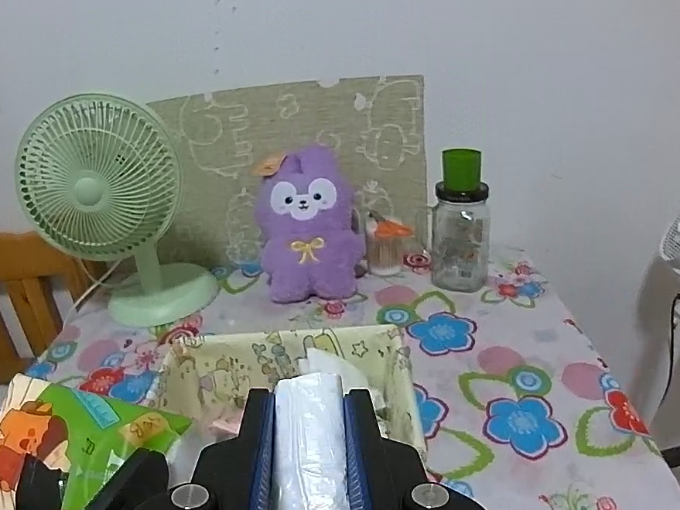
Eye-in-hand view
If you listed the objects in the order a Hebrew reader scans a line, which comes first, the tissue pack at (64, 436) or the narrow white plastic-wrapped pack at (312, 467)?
the narrow white plastic-wrapped pack
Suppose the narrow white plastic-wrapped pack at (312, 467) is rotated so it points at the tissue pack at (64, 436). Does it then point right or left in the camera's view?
left
